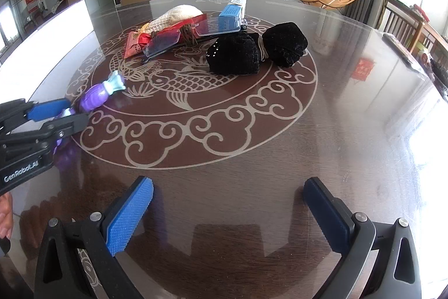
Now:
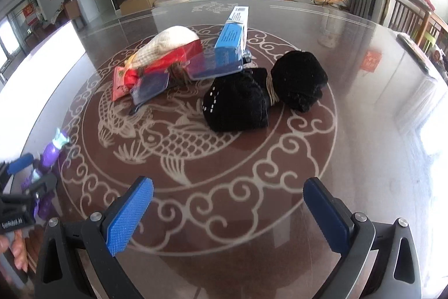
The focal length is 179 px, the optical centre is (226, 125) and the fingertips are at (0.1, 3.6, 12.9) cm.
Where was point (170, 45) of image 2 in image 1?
[181, 16]
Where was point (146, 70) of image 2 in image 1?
[158, 33]
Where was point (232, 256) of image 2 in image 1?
[227, 168]
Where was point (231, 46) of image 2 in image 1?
[232, 15]
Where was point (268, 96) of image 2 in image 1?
[259, 50]
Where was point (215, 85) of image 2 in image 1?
[217, 40]
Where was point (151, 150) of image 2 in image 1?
[158, 88]
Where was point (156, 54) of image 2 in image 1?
[167, 24]
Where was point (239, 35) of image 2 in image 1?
[238, 11]
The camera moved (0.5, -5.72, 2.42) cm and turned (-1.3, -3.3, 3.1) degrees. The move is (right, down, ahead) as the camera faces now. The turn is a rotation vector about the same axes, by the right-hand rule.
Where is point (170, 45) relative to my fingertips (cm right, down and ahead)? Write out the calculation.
In image 1: (181, 16)
Lens distortion: too large to triangulate
Estimated depth ≈ 17.3 cm
Right of the camera ≈ -6.1 cm
Down from the camera ≈ -8.8 cm
Offset = (right, down, depth) - fingertips = (-6.1, -8.8, 17.3) - (0.1, 3.6, 12.9) = (-6.2, -12.4, 4.4) cm
Between the fingers? no
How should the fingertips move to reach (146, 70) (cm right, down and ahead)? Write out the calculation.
In image 1: (158, 33)
Lens distortion: too large to triangulate
Estimated depth ≈ 16.8 cm
Right of the camera ≈ -8.5 cm
Down from the camera ≈ -5.8 cm
Offset = (right, down, depth) - fingertips = (-8.5, -5.8, 16.8) - (0.1, 3.6, 12.9) = (-8.6, -9.4, 3.9) cm
Between the fingers? no
